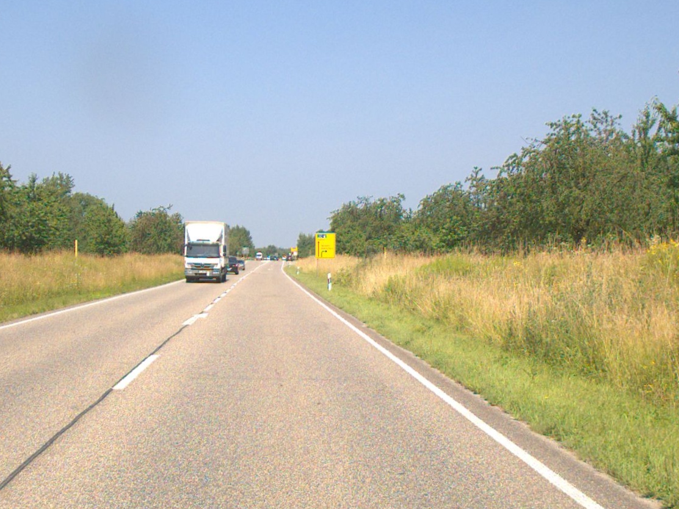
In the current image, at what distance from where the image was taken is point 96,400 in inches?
419

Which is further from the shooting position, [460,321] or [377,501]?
[460,321]

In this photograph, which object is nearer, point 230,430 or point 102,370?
point 230,430

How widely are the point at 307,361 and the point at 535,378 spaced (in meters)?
3.51

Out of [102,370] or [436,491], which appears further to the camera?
[102,370]

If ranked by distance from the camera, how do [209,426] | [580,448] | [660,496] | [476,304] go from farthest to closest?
[476,304], [209,426], [580,448], [660,496]

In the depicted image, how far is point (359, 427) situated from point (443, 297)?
16188mm

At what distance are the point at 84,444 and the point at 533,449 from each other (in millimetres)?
3750

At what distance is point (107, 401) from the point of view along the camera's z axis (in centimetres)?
1056

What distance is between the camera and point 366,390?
1184 centimetres

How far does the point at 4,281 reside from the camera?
1222 inches

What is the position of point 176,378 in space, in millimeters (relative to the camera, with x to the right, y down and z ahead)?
(-2103, 1522, 12615)

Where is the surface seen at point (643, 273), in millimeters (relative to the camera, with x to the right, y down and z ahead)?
(4888, 293, 16148)

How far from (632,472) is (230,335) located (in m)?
13.3

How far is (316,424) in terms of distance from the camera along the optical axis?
9.30 meters

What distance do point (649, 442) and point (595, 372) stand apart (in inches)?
239

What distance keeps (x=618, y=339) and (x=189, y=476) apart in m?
8.71

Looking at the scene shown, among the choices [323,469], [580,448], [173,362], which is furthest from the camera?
[173,362]

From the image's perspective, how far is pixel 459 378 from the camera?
43.3 ft

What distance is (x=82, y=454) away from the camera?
762 cm

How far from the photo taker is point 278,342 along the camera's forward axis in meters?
18.3

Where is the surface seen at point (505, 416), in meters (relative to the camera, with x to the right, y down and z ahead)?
(1.69, 1.58, 10.13)

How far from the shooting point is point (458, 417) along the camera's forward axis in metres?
9.94
